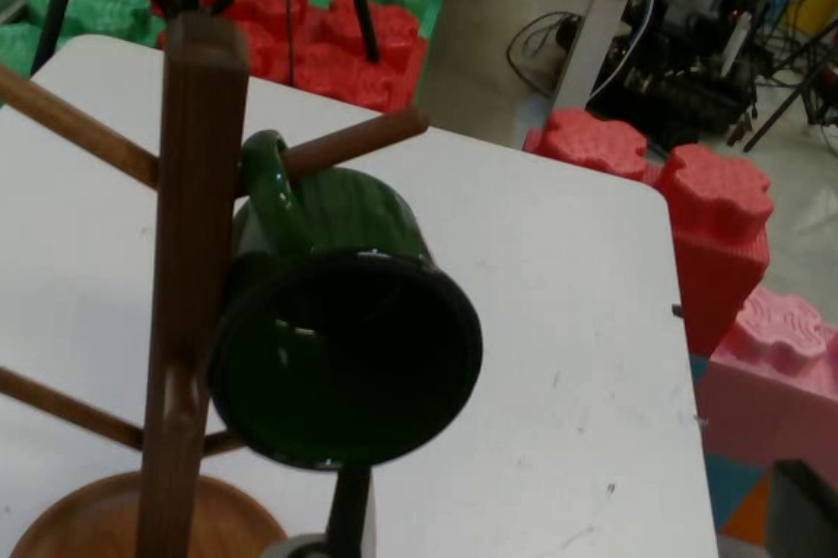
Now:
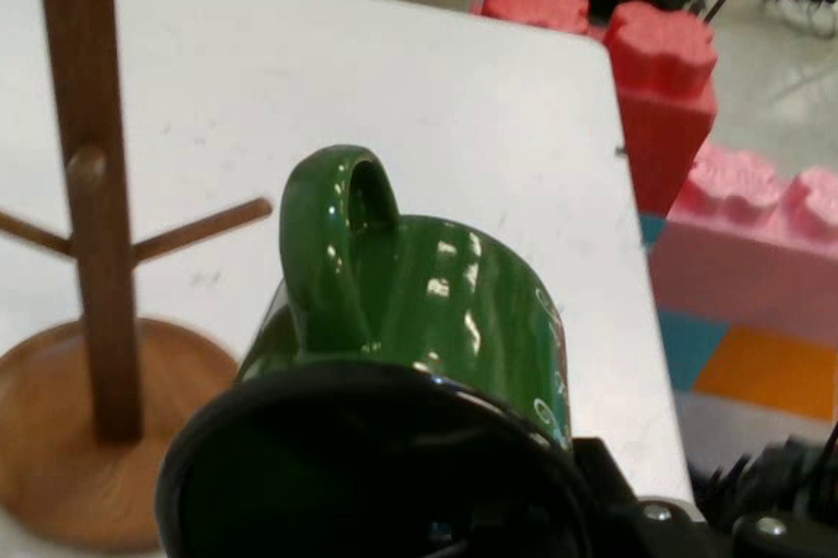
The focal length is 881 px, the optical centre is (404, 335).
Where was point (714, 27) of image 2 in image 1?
[757, 149]
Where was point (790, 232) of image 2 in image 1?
[834, 384]
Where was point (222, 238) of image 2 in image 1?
hidden
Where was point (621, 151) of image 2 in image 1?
[678, 309]
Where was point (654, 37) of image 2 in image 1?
[712, 183]
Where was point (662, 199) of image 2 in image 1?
[707, 341]
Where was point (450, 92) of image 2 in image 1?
[509, 237]
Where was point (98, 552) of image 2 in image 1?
out of view
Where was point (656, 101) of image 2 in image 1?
[709, 246]
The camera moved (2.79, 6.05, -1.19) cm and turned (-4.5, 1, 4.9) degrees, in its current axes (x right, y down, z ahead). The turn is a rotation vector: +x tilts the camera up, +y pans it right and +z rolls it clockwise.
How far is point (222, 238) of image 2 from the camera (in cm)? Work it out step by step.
Same point in image 1: hidden, so can't triangulate
Depth by eye: about 60.5 cm
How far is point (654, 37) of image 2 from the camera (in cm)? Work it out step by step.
Same point in image 1: (712, 183)
Lens distortion: small
Corrected for the turn = (712, 183) rotated by (4.5, -1, -4.9) degrees = (683, 86)
Disparity in y = 86 - 37 = 49 px
Pixels from centre = 86 - 335 = -249 px
Depth = (focal length * move down - pixels from centre * move ahead) / disparity = (881 * 6.05 - (-249) * (-1.19)) / 49 = (5330.05 - 296.31) / 49 = 5033.74 / 49 = 102.7 cm
